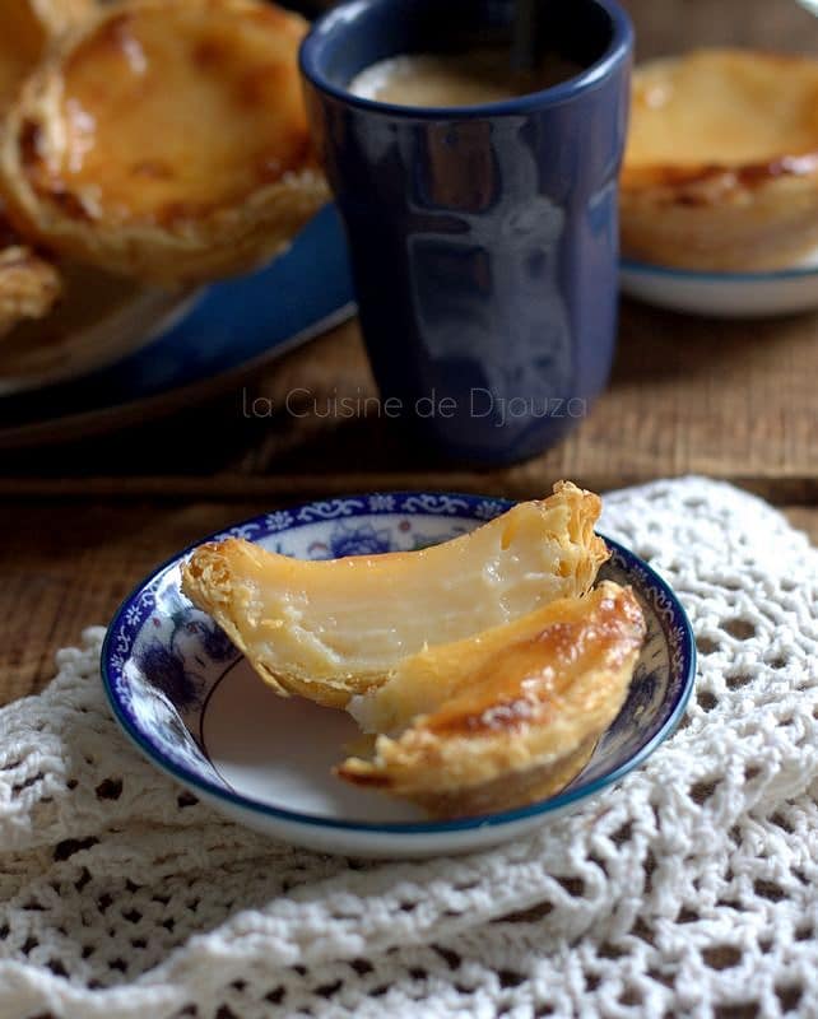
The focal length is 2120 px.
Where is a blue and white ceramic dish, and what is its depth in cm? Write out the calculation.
Position in the image: (306, 738)
Endpoints: (107, 692), (688, 687)
Size in the image = sqrt((688 - 107)^2 + (692 - 687)^2) = 581 px
True size ≈ 10.8 cm
Depth = focal length * true size / size in the image = 2120 * 10.8 / 581 = 39.4 cm
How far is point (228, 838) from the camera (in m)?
0.390
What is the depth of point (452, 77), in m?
0.509
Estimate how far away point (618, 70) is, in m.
0.467
